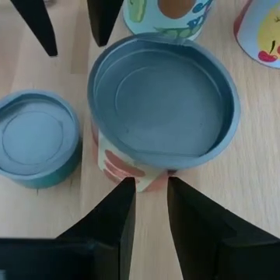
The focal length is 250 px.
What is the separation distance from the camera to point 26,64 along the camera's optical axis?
0.22 m

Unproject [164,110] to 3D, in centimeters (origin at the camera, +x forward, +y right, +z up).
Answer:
(11.3, 1.1, 1.3)

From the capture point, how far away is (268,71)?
0.20 meters

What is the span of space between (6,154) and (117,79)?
9.9 cm

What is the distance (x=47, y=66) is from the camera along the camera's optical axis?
0.723 ft

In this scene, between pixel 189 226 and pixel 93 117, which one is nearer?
pixel 189 226

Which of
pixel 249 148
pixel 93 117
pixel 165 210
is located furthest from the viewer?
pixel 249 148

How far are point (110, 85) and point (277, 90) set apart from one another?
140mm

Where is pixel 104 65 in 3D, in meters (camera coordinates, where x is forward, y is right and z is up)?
(0.108, -0.015, 0.032)

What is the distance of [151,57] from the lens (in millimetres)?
121

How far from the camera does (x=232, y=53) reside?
0.648 ft

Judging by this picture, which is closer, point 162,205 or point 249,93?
point 162,205

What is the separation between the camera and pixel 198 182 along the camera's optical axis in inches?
6.05

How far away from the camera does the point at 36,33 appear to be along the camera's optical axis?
9.7 cm

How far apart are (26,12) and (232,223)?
0.10 meters

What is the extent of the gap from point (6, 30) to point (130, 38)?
0.17m

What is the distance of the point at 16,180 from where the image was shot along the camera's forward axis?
0.15 m

